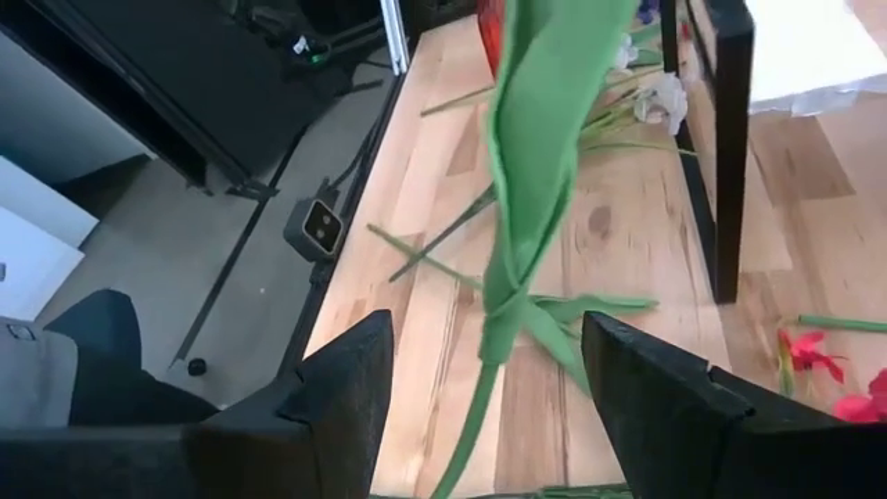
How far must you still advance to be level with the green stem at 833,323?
About 0.114 m

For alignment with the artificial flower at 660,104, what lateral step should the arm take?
0.157 m to the right

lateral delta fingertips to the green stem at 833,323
0.193 m to the right

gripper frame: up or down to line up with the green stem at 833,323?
Down

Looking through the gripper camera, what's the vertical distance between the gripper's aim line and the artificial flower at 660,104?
0.038 m up

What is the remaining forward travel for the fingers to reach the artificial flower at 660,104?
About 0.285 m

